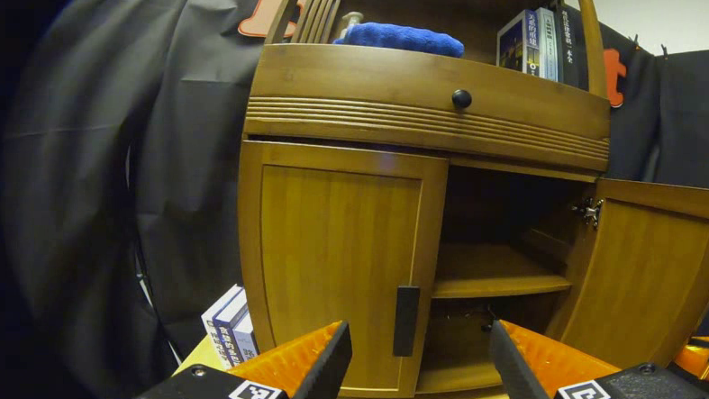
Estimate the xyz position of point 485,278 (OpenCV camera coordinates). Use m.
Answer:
(0.210, 0.154, 0.427)

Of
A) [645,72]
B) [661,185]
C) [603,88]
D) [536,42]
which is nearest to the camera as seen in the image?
[661,185]

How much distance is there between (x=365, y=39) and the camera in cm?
36.6

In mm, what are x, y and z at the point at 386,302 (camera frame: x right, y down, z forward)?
(40, 167, 388)

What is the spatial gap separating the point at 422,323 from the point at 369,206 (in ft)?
0.716

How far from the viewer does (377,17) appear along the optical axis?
688 millimetres

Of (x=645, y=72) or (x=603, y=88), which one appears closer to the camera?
(x=603, y=88)

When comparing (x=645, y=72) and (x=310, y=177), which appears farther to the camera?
(x=645, y=72)

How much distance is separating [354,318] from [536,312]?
0.395m

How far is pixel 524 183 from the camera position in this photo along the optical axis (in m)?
0.589

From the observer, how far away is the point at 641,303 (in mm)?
209

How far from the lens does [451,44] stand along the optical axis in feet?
1.145

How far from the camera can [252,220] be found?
0.370 metres

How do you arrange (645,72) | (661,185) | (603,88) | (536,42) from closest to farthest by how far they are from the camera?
1. (661,185)
2. (603,88)
3. (536,42)
4. (645,72)

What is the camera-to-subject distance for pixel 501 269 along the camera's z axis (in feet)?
1.526

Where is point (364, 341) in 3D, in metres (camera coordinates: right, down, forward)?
(0.003, 0.253, 0.405)

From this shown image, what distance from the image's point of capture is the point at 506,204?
0.664 metres

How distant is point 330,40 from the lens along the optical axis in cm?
72.0

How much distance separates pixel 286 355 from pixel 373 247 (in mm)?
268

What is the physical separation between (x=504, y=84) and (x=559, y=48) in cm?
25.7

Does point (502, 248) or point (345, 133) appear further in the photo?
point (502, 248)

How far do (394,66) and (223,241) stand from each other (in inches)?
27.00

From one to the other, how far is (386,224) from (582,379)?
31.1 centimetres
